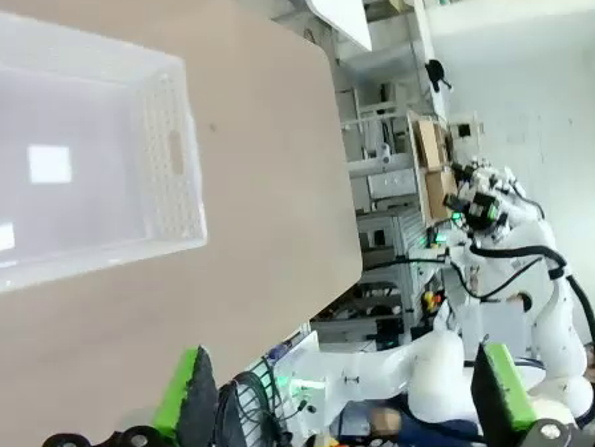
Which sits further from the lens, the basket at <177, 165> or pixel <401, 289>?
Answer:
Pixel <401, 289>.
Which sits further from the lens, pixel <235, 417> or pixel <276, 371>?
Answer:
Pixel <276, 371>.
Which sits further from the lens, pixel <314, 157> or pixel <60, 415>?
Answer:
Pixel <314, 157>.
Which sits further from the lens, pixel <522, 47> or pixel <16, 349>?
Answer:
Pixel <522, 47>.
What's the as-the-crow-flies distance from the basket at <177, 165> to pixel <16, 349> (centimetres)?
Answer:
About 26.4 centimeters.
